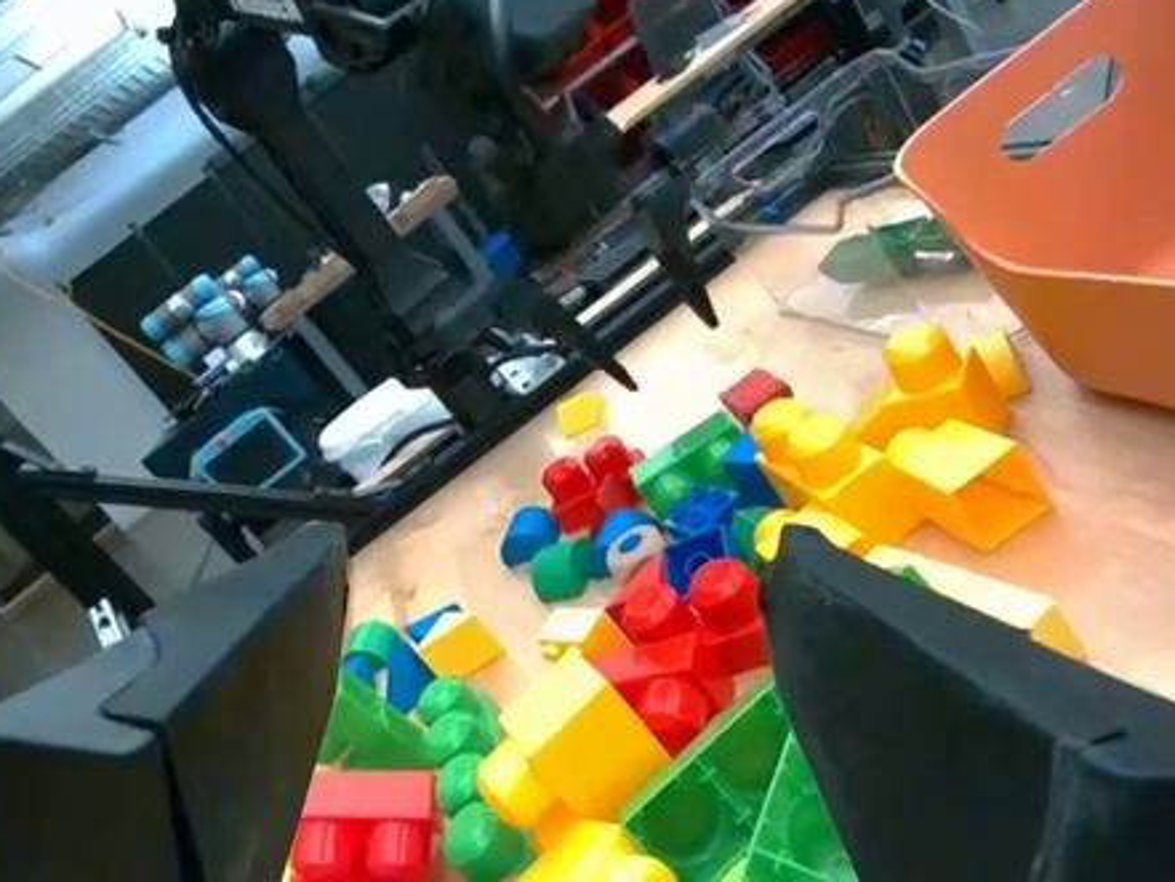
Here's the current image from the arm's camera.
The yellow one-stud block located at (965, 467) is roughly 51 mm across.
Relative to the camera, the small blue block located at (534, 531) sits at a depth of 546 mm.
